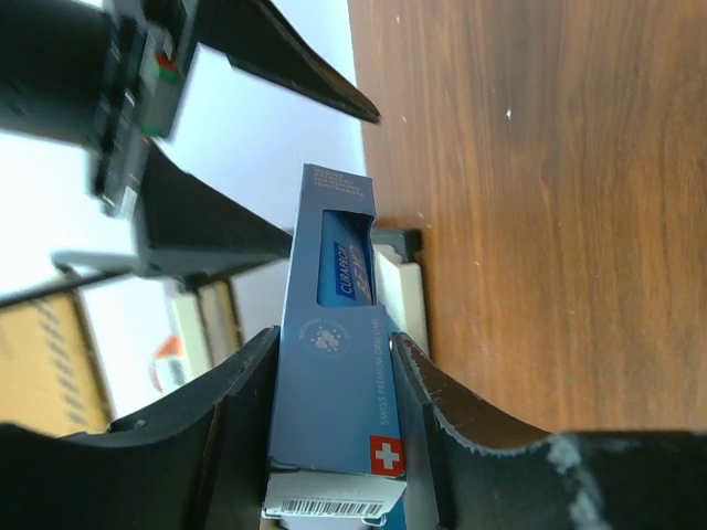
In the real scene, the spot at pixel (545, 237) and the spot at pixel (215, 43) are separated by 167 mm, point to point.
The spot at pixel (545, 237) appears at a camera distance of 213 mm.
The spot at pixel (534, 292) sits 231 mm from the camera.
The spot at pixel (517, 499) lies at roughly 45 mm from the camera.
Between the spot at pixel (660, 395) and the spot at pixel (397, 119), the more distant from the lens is the spot at pixel (397, 119).
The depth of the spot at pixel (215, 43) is 140 mm.
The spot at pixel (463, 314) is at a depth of 337 mm.
